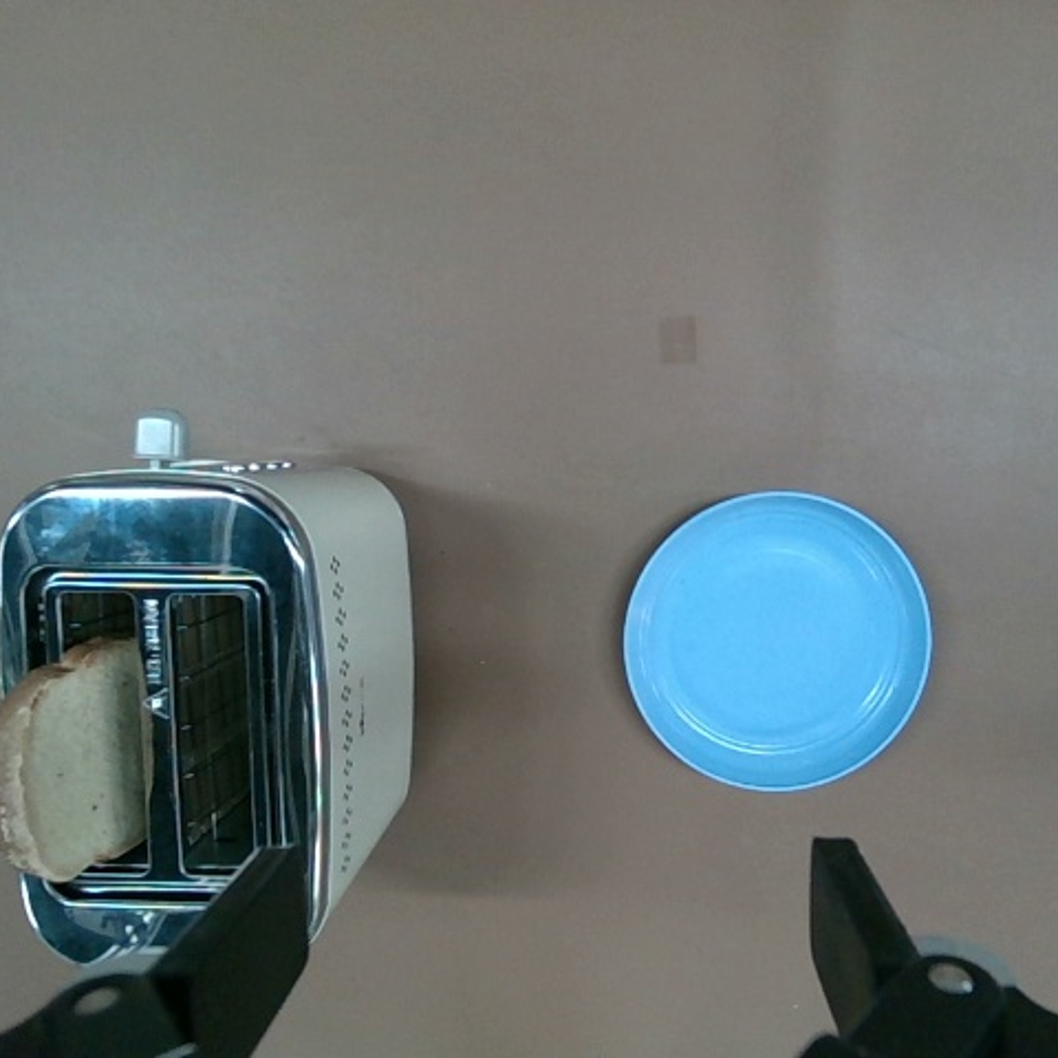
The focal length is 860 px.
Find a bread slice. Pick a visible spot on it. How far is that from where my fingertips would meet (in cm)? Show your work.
Where the fingertips would meet: pixel (564, 861), depth ≈ 16.4 cm
Bread slice: pixel (69, 761), depth ≈ 37.9 cm
Ahead = object depth - fingertip depth = 37.9 - 16.4 = 21.5 cm
Right of the fingertips ≈ -23.5 cm
Down from the fingertips ≈ 3.7 cm
Total distance = √(ahead² + right² + down²) = √(21.5² + (-23.5)² + 3.7²) = 32.1 cm
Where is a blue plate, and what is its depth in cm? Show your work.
Position in the image: (779, 640)
Edges: (624, 641), (931, 641)
Apparent span = 931 - 624 = 307 px
Real span ≈ 19.7 cm
Distance from the camera = focal length · real span / apparent span = 860 · 19.7 / 307 = 55.2 cm
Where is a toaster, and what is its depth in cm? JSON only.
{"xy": [254, 578], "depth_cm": 38.9}
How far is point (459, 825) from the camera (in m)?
0.593
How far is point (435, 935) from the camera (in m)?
0.604
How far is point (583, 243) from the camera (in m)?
0.545
